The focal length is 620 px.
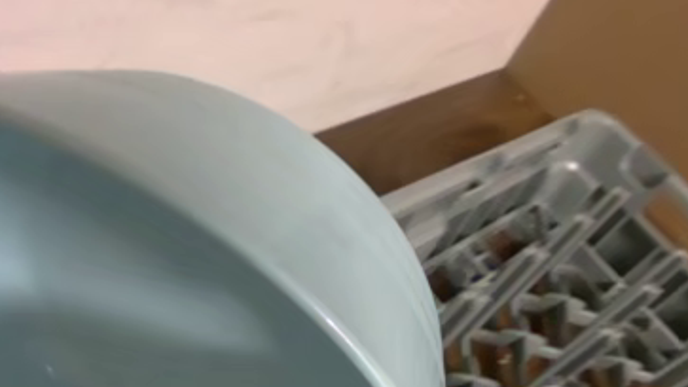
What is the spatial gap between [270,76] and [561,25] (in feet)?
1.06

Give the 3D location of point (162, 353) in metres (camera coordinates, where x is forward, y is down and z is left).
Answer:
(0.151, 0.038, 0.043)

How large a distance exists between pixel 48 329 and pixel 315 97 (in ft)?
0.92

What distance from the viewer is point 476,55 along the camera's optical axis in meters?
0.54

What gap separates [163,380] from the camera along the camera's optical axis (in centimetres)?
15.2

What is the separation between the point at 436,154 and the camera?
0.48 meters

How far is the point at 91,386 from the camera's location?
15.2 centimetres

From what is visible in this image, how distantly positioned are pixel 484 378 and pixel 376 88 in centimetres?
23.0

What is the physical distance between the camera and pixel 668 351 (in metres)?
0.39

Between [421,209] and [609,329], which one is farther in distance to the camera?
[609,329]

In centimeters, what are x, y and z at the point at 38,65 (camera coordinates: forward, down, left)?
(25.0, -4.7, 11.2)

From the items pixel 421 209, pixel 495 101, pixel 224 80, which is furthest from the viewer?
pixel 495 101

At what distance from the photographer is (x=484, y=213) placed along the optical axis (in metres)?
0.38

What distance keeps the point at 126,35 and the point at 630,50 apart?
0.42 meters

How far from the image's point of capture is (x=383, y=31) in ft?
1.32

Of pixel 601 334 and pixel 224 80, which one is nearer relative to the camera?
pixel 224 80

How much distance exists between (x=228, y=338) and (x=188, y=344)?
11 mm

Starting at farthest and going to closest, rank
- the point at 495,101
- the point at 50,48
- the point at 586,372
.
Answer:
1. the point at 495,101
2. the point at 586,372
3. the point at 50,48

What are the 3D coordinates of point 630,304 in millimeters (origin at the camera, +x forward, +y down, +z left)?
(399, 76, -198)

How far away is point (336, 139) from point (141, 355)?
310 mm

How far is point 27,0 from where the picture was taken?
0.753 feet

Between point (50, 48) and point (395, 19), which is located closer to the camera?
point (50, 48)

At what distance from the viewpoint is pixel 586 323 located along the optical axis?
0.38 meters
